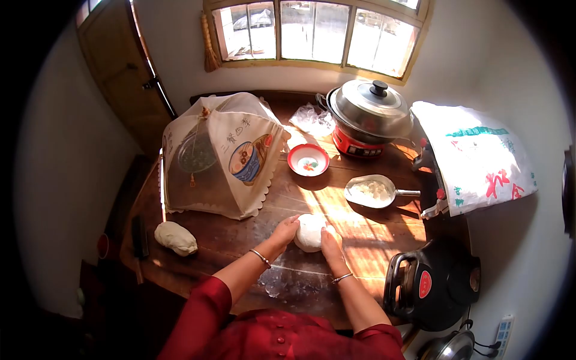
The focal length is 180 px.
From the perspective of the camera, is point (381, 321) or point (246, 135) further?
point (246, 135)

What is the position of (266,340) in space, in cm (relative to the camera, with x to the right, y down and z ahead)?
(-4.4, 22.8, 21.3)

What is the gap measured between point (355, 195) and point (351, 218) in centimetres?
9.5

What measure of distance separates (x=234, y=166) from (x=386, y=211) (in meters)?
0.557

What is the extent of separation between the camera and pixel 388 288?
42.6 centimetres

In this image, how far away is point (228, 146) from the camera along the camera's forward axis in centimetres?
54.7

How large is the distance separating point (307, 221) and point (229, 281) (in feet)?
0.995

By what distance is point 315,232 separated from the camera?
1.741 ft

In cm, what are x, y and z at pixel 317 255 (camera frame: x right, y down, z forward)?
(6.8, 20.2, 55.7)

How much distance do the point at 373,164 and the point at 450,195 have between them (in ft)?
1.294

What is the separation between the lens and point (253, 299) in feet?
1.592

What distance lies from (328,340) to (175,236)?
0.542 meters

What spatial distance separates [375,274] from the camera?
0.522 meters

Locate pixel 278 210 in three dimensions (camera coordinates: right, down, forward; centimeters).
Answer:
(-6.0, 6.2, 62.5)

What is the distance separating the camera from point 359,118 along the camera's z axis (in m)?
0.610

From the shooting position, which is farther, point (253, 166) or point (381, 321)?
point (253, 166)

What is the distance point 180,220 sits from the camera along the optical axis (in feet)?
1.923

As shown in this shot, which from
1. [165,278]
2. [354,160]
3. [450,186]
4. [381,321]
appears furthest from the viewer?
[354,160]

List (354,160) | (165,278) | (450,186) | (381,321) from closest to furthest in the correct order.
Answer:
1. (381,321)
2. (450,186)
3. (165,278)
4. (354,160)

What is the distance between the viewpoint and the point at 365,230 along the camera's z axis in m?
0.591

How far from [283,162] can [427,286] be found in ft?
2.200

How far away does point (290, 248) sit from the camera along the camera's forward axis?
564mm
